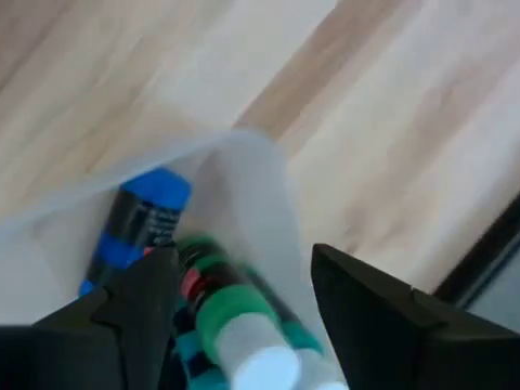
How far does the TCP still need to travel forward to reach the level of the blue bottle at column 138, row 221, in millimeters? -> Approx. 60 millimeters
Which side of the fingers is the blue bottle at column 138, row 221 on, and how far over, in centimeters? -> Left: 4.7 centimeters
